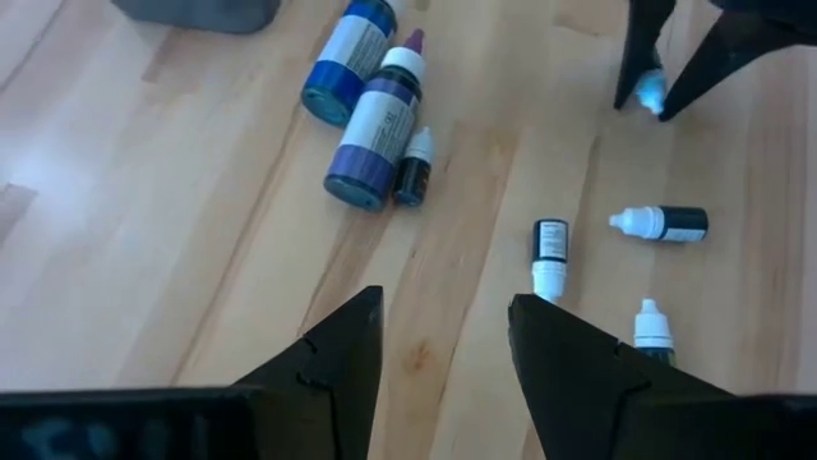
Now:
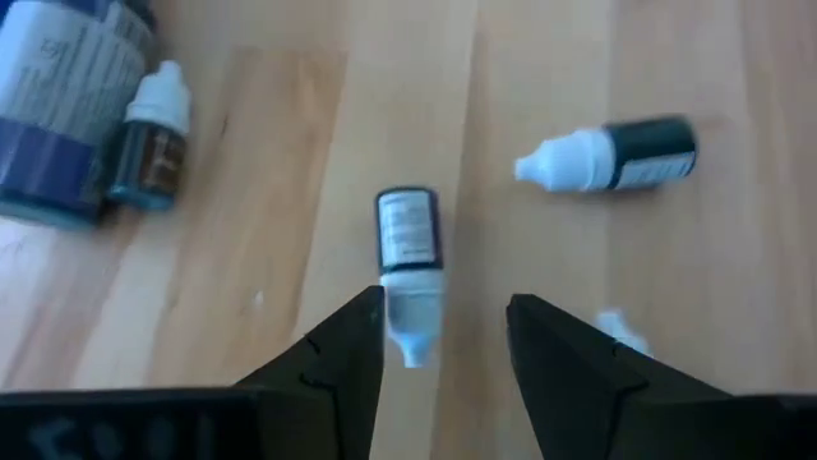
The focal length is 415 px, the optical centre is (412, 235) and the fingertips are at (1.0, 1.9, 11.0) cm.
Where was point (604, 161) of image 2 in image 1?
[658, 224]
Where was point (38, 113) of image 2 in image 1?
[381, 149]
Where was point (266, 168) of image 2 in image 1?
[469, 192]
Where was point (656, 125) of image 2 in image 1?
[688, 211]
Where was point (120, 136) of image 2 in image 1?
[402, 164]
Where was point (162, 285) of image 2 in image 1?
[408, 245]
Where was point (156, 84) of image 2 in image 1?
[422, 140]
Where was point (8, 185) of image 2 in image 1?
[365, 181]
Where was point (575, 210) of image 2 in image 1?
[638, 247]
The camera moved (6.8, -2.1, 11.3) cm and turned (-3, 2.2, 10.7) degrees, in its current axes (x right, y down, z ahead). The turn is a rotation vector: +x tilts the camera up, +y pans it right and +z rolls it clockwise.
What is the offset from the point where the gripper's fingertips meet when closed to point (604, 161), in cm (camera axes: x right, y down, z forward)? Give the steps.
Match in image 1: (658, 224)
Lens distortion: small, but the shift is too small to rely on once the turn is undone
Depth: about 12.0 cm
Right of the camera = (x - centre x) * depth / focal length = (604 - 412) * 12.0 / 415 = 5.6 cm
Down from the camera = (y - centre y) * depth / focal length = (161 - 235) * 12.0 / 415 = -2.1 cm
Offset = (right, down, depth) - fingertips = (5.6, -2.1, 12.0) - (1.0, 1.9, 11.0) = (4.6, -4.0, 1.0) cm
Is that point where the fingertips would close? no
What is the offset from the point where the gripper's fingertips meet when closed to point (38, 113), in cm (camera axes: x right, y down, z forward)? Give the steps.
Match in image 1: (381, 149)
Lens distortion: small
Without the rotation = (381, 149) rotated by (3, -2.2, -10.7) degrees = (347, 135)
Shift in x = 347 - 38 = 309 px
Pixels from centre = 347 - 412 = -65 px
Depth = (focal length * move right - pixels from centre * move ahead) / shift = (415 * 6.8 - (-65) * 11.3) / 309 = (2822 - (-734.5)) / 309 = 3556.5 / 309 = 11.5 cm
Right of the camera = (x - centre x) * depth / focal length = (38 - 412) * 11.5 / 415 = -10.4 cm
Down from the camera = (y - centre y) * depth / focal length = (113 - 235) * 11.5 / 415 = -3.4 cm
Offset = (right, down, depth) - fingertips = (-10.4, -3.4, 11.5) - (1.0, 1.9, 11.0) = (-11.4, -5.3, 0.5) cm
Is that point where the fingertips would close? no
